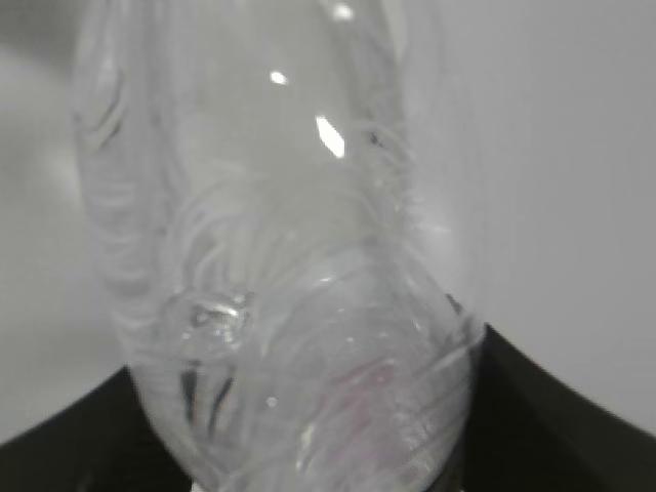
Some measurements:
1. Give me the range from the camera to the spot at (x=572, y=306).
approx. 28.5 cm
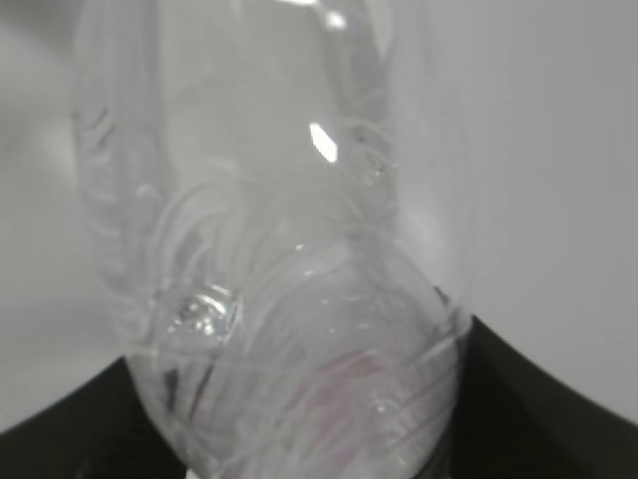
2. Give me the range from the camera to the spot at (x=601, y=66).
approx. 28.6 cm
